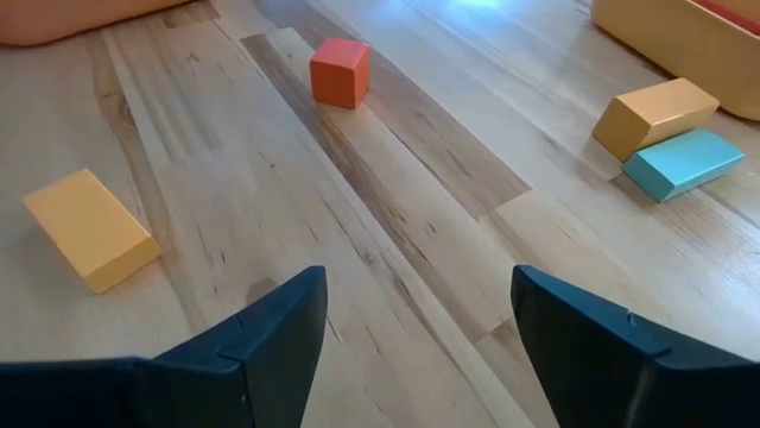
which is closer to the gripper's fingertips, the blue block at 692,158 or the yellow block at 107,245? give the object's name. The yellow block.
Taking the orange block at 339,64 as the fixed target, in which direction, right or left, must the blue block at 692,158 travel within the frame? Left.
Moving the yellow block at 107,245 toward the orange block at 339,64: up or down, as seen in the picture? Up.
